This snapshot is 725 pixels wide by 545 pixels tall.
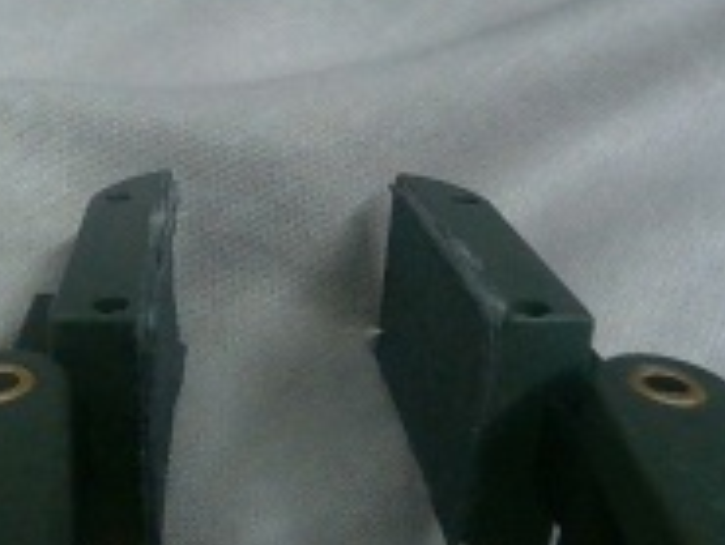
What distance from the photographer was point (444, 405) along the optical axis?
8.4 cm

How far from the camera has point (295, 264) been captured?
107 mm

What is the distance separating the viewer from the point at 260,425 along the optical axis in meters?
0.096

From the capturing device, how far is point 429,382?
0.289 feet

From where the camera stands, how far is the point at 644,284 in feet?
0.370

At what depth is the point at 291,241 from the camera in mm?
108

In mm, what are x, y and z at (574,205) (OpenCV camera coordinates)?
(27, -9, 119)

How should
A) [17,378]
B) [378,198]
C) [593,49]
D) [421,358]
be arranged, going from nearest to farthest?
[17,378], [421,358], [378,198], [593,49]

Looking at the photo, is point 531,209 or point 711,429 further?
point 531,209

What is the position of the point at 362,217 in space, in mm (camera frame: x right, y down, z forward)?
(0, -7, 111)

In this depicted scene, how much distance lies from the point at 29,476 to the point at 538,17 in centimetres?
10.9

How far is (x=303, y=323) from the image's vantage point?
0.104 metres

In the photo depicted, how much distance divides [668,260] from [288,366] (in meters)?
0.051

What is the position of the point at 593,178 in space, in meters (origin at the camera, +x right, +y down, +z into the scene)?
(0.031, -0.013, 0.123)

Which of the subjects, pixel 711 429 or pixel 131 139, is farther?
pixel 131 139

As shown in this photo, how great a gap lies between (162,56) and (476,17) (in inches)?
1.99

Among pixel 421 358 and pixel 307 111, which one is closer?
pixel 421 358

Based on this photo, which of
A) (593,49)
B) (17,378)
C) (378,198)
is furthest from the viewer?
(593,49)

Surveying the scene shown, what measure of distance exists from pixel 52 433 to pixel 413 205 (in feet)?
0.159

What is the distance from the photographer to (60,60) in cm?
11.6

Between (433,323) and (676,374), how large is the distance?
2.2cm

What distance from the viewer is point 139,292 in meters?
0.076

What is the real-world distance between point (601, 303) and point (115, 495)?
64 mm
